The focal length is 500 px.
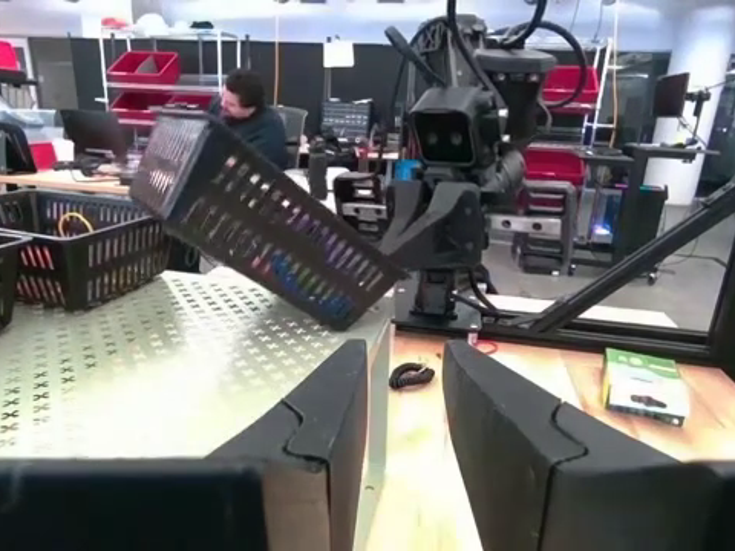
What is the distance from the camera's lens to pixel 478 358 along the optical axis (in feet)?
0.305

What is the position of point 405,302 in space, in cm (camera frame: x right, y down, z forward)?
(5.3, 3.8, 70.7)

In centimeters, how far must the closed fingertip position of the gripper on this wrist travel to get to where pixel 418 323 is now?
55.5

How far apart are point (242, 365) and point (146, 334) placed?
0.237 feet

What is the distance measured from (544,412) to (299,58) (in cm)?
515.2

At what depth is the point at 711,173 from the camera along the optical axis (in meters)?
3.929

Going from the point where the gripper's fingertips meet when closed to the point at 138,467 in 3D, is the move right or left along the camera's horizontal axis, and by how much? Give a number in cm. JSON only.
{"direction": "left", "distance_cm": 2.6}

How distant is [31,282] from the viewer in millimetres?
313

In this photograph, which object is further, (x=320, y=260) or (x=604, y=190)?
(x=604, y=190)

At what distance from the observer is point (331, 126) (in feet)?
14.900

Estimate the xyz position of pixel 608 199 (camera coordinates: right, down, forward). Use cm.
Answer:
(187.7, -59.0, 386.7)

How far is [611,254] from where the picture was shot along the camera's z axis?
3.810m

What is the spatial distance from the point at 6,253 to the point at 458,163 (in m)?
0.290

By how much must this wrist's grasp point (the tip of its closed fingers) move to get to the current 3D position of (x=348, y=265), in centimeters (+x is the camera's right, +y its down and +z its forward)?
(-2.0, -2.6, 17.3)

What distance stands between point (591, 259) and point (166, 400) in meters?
4.006

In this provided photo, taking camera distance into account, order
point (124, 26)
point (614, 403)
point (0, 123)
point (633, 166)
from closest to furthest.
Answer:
point (614, 403), point (0, 123), point (633, 166), point (124, 26)

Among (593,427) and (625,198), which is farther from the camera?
(625,198)

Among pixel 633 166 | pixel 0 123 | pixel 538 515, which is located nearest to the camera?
pixel 538 515

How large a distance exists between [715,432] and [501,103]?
385 mm

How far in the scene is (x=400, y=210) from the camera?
13.52 inches

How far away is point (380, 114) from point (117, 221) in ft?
15.045

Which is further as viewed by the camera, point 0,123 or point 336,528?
point 0,123

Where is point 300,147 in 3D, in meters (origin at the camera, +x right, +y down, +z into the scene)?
(-0.397, -0.760, 2.952)

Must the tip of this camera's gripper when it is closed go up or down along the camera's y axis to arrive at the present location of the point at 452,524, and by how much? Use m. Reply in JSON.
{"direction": "down", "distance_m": 0.162}

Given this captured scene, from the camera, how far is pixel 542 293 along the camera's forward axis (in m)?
3.234

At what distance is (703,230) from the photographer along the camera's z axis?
1.883 feet

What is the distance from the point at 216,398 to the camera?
227 mm
